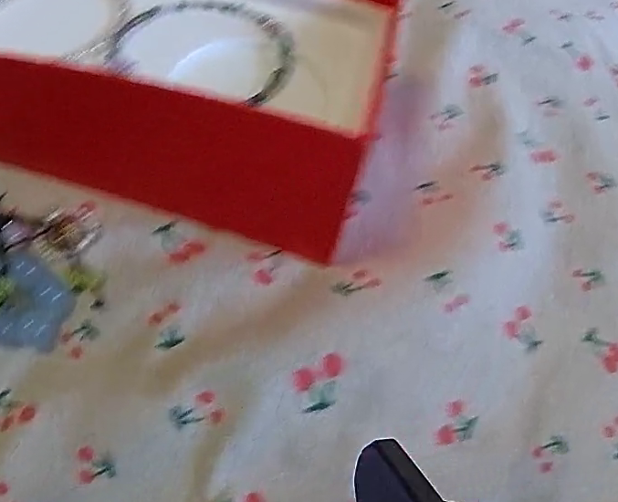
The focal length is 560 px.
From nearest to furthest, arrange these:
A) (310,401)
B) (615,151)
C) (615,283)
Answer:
(310,401), (615,283), (615,151)

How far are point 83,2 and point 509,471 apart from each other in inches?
8.60

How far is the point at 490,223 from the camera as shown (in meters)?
0.197

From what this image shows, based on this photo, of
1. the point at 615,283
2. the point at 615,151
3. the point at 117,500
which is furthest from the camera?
the point at 615,151

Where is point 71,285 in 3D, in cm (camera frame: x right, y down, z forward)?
(-7.4, 1.0, 16.5)

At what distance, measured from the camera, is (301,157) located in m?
0.146

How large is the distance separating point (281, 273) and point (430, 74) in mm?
119

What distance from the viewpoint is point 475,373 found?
0.168 metres

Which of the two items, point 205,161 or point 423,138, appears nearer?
point 205,161

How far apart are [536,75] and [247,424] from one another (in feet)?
0.667

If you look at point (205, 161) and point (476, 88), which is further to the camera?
point (476, 88)

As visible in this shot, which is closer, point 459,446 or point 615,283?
point 459,446

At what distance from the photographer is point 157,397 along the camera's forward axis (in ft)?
0.491

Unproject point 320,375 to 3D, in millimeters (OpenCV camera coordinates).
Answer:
(4, 35, 159)

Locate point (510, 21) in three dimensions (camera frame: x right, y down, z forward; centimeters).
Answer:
(10.7, -11.2, 25.3)

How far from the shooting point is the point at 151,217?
0.593ft

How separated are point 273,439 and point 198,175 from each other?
7.8 centimetres

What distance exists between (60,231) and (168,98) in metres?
0.067

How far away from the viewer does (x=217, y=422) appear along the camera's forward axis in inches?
5.83

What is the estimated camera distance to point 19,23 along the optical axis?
17.9 centimetres

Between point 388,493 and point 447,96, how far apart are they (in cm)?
17.5

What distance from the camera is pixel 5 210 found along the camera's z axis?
176 mm

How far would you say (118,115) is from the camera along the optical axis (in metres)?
0.148
